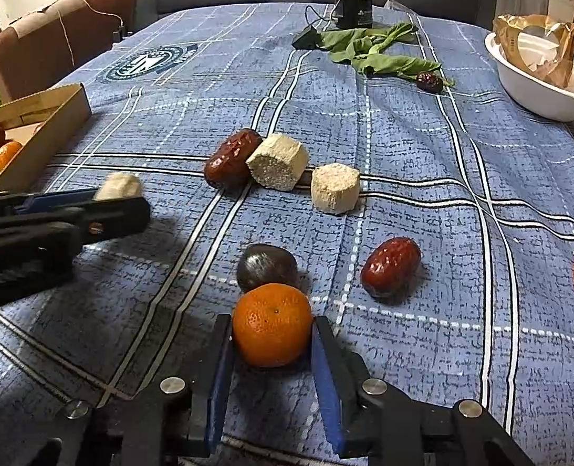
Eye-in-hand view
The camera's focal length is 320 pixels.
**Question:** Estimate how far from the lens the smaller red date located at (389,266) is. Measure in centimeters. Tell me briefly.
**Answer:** It's about 12.9 cm away.

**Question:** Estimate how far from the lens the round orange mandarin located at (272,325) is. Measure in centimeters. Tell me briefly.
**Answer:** It's about 10.6 cm away.

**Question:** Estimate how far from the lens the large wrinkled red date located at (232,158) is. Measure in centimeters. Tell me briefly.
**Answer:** It's about 17.9 cm away.

